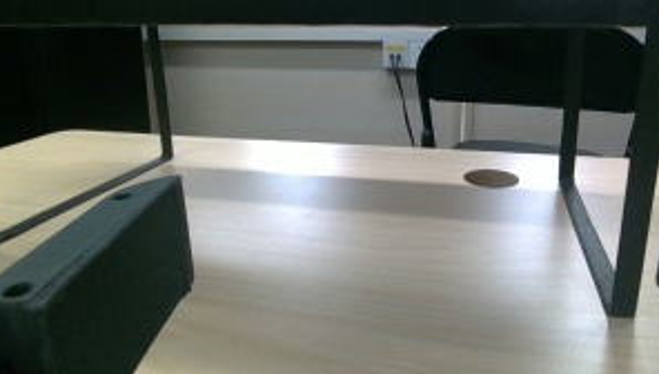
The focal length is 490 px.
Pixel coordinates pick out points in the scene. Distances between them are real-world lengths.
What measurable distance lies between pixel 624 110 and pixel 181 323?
0.85m

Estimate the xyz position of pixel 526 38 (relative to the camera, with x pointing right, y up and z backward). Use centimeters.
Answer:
(33.9, 25.5, -79.1)

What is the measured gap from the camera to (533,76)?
822 mm

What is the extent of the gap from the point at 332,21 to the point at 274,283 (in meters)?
0.15

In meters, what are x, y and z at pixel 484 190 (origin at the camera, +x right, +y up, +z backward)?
(0.137, -0.003, -0.419)

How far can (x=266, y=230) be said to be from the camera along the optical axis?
1.191 ft

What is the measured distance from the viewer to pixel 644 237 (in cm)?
19.9

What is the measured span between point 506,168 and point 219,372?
0.35m

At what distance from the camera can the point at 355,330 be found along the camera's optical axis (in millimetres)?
248

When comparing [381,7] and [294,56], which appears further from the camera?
[294,56]

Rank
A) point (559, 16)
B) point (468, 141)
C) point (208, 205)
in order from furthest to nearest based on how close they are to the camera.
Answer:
point (468, 141), point (208, 205), point (559, 16)

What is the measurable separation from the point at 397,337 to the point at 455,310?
0.128ft

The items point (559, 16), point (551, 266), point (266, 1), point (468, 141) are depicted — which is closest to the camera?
point (559, 16)

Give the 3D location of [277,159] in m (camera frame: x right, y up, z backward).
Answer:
(-0.054, 0.030, -0.525)

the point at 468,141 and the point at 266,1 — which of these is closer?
the point at 266,1

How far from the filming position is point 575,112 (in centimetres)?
37.0

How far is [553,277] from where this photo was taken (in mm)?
282

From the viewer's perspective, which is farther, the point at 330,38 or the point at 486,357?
the point at 330,38

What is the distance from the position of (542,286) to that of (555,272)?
20 millimetres

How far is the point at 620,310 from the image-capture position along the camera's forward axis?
0.24 m

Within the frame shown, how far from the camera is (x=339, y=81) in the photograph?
1.60 metres

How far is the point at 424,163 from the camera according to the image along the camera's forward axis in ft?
1.61

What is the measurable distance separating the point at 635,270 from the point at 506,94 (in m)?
0.72
